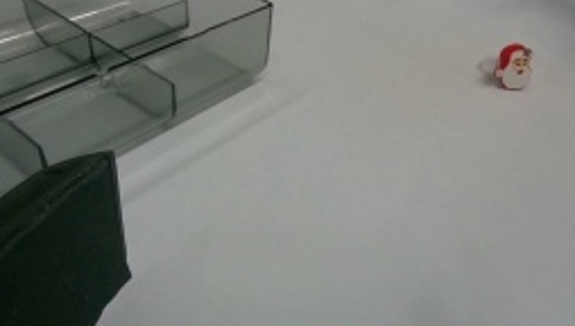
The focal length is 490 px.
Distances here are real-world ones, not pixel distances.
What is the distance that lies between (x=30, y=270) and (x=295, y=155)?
0.163 metres

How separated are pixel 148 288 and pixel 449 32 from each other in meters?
0.265

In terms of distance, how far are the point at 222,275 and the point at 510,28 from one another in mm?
290

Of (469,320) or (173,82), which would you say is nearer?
(469,320)

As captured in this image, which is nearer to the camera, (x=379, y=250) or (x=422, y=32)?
(x=379, y=250)

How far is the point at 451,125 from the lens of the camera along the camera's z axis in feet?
0.826

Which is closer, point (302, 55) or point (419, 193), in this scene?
point (419, 193)

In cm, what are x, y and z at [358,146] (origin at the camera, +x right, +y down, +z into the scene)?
(3.4, -0.8, 23.3)

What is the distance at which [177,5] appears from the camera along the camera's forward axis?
268 millimetres

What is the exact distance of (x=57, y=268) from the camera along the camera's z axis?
0.073 meters

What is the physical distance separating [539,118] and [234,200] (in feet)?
0.583

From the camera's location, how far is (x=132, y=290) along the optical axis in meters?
0.167

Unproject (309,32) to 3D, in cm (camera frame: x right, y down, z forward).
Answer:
(1.4, -8.4, 31.4)

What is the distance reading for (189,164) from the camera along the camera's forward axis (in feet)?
0.703

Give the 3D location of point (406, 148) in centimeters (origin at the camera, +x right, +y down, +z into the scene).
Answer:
(5.8, -0.7, 23.5)

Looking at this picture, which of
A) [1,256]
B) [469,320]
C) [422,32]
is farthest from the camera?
[422,32]

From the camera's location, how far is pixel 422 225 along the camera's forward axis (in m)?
0.198

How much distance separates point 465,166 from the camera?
0.748 ft

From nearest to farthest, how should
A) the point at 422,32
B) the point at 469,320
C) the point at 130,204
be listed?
the point at 469,320
the point at 130,204
the point at 422,32

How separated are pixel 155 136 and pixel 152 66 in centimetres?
3.8

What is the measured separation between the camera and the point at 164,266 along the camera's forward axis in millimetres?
175

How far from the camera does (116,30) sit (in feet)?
0.817

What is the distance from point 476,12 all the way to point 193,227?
0.940ft
